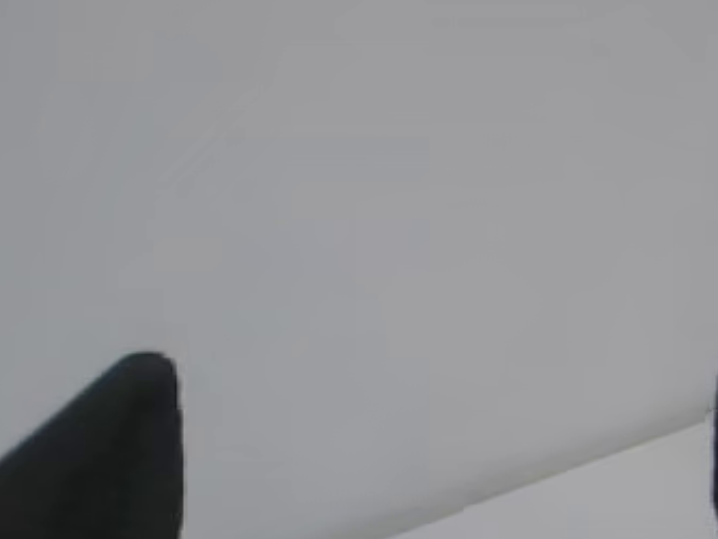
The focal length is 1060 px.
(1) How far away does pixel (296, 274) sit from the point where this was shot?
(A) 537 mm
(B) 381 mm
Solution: A
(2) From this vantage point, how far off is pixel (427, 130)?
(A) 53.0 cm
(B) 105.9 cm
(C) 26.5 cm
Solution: A
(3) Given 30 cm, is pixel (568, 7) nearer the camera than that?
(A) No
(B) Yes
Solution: A
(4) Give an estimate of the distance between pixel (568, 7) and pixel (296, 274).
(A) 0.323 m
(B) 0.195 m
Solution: B
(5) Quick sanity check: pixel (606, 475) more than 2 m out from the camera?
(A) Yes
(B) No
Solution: B
